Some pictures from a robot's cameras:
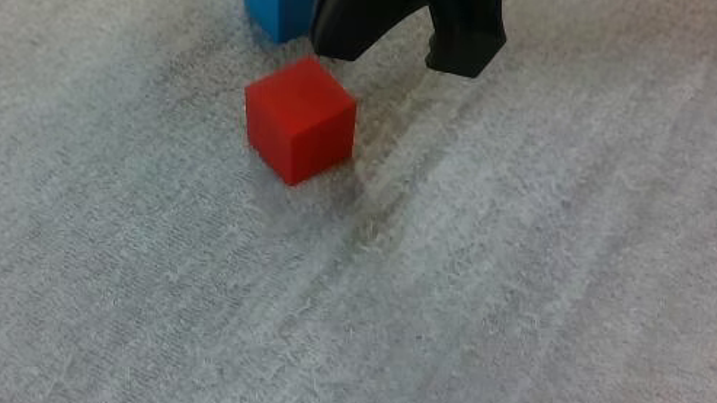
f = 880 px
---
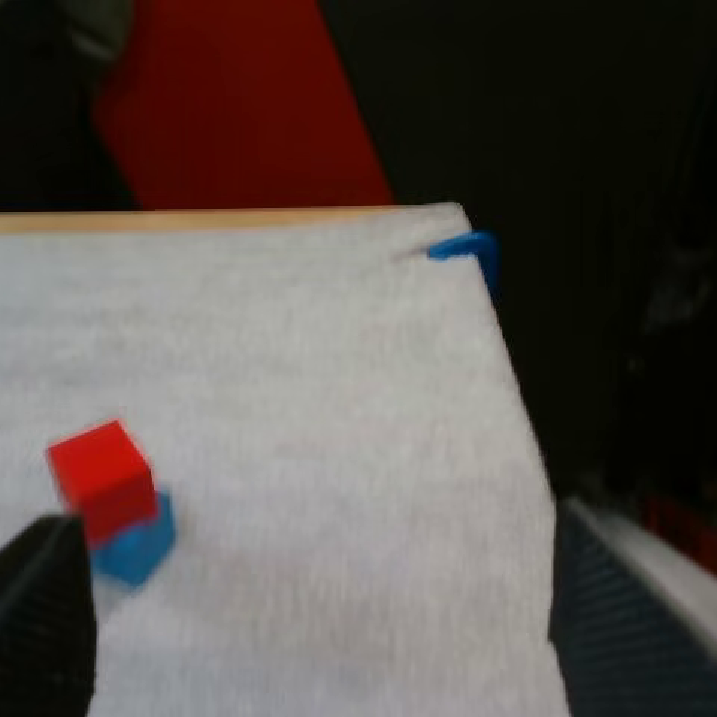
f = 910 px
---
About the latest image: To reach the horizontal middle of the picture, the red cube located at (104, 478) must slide right.
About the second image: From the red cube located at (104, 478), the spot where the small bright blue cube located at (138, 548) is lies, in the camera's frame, 0.011 m right, 0.038 m down and 0.030 m forward.
